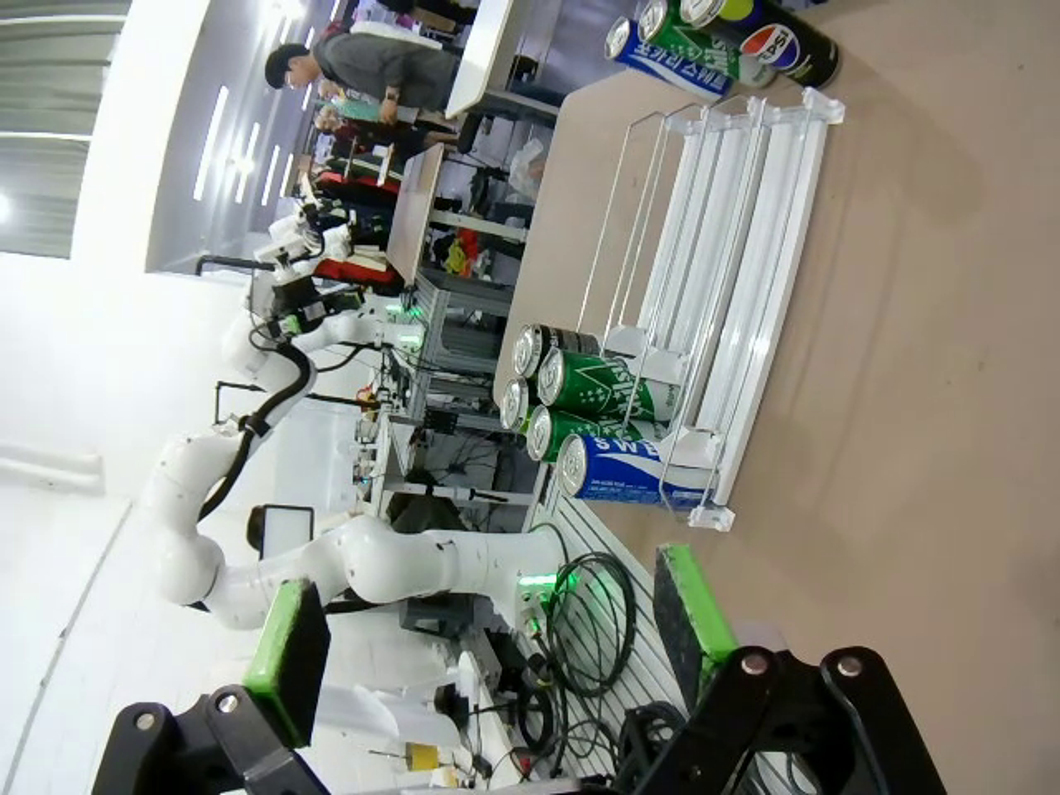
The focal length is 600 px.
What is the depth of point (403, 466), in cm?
294.7
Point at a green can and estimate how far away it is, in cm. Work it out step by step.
Location: (583, 385)
Endpoints: (603, 416), (613, 360)
Apparent size = √((613 - 603)² + (416 - 360)²) = 57 px
True size ≈ 5.1 cm
Depth = focal length × true size / apparent size = 600 × 5.1 / 57 = 53.7 cm
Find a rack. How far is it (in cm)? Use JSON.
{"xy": [726, 183], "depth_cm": 54.7}
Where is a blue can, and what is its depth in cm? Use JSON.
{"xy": [623, 48], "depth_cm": 51.9}
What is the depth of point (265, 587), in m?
0.920
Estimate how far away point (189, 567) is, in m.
0.818
